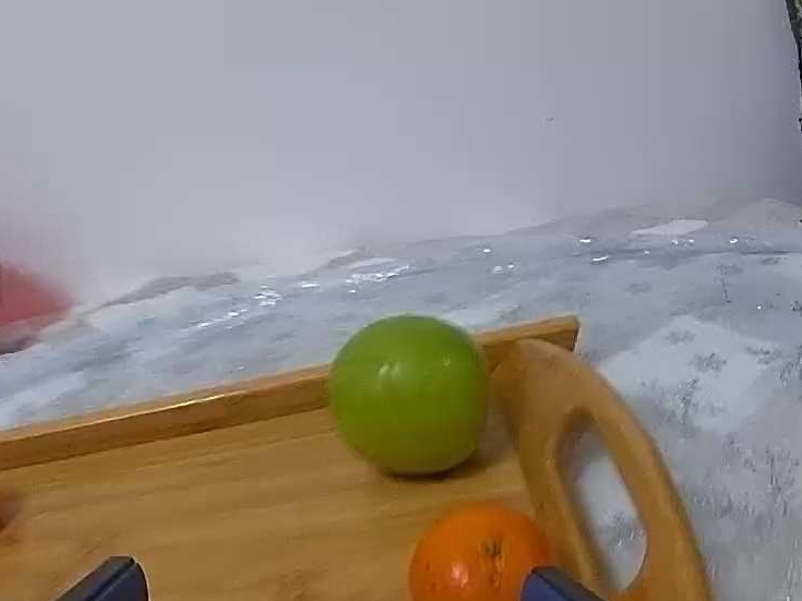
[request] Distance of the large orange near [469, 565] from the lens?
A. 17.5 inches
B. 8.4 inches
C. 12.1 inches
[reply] B
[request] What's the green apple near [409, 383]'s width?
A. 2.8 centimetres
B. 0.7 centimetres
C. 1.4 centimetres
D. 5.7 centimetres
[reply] D
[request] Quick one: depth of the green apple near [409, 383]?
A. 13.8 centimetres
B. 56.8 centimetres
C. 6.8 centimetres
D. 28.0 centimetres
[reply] D
